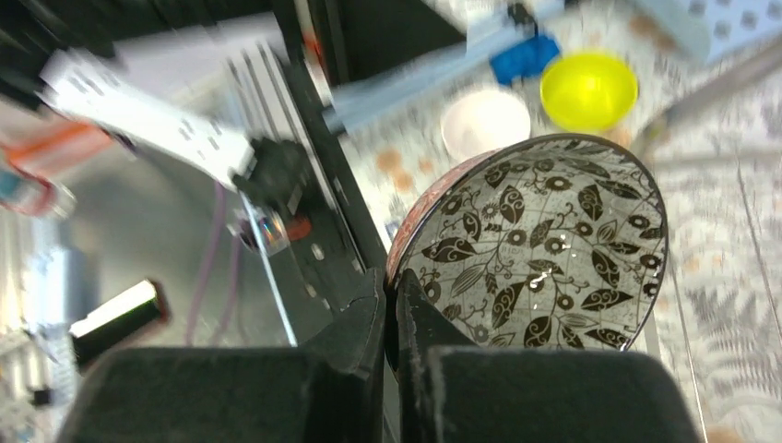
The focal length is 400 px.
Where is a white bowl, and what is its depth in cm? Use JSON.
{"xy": [484, 125], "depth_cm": 54.8}
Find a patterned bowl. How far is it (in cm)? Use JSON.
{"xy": [530, 240], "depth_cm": 18.4}
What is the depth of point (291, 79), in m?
0.661
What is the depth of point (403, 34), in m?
0.212
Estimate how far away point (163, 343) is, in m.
0.573
